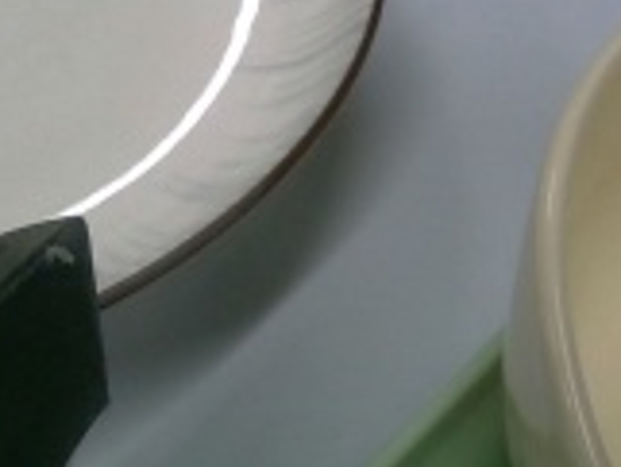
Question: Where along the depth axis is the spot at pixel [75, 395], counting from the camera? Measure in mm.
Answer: 87 mm

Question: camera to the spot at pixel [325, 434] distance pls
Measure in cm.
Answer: 14 cm

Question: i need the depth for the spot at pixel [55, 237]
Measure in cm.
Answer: 8 cm

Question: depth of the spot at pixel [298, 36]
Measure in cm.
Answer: 16 cm

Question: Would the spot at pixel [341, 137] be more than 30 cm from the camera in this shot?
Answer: No

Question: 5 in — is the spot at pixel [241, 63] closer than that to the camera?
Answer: No

